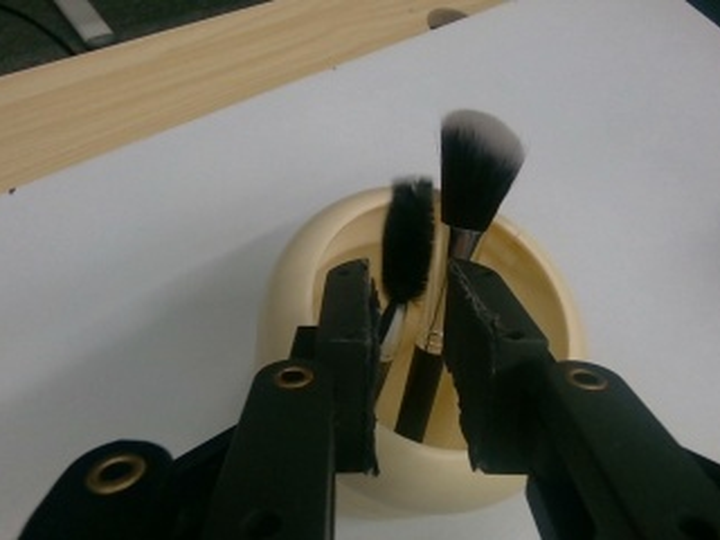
Depth-wise, the cup near (536, 298) exceeds the spot at pixel (601, 430) by 10 centimetres.
Straight-line distance, the cup near (536, 298) to the spot at pixel (208, 73): 27 centimetres.
Between the spot at pixel (208, 73) and the spot at pixel (228, 316), the one that comes first in depth is the spot at pixel (228, 316).
From the viewpoint of this photo, the spot at pixel (133, 230) is 24 centimetres away.
